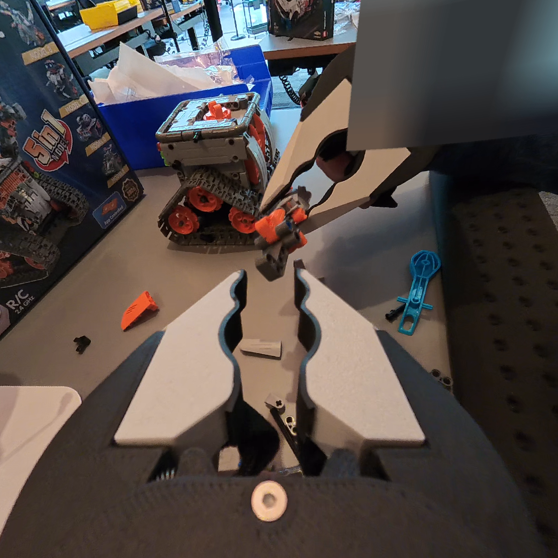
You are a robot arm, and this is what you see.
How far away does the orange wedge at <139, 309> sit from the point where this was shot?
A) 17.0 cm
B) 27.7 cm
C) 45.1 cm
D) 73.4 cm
B
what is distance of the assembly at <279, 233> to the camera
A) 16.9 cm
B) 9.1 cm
A
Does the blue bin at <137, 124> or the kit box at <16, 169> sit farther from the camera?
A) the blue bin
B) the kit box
A
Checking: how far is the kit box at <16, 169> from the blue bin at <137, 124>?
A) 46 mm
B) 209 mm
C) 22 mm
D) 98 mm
B
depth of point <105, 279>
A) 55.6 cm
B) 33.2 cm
B
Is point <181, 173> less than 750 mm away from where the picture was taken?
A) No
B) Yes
B
